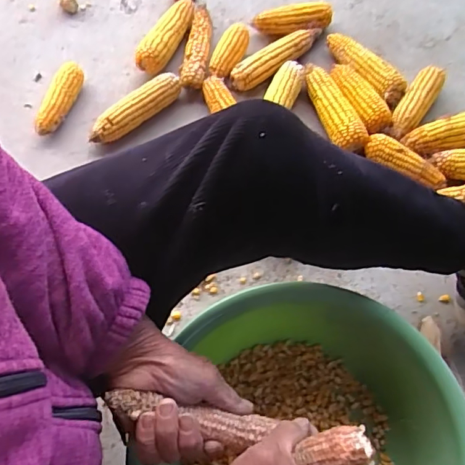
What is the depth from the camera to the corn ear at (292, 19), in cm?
84.4
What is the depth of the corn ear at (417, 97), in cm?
76.7
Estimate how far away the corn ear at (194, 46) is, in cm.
81.6
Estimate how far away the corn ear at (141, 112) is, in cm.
76.4
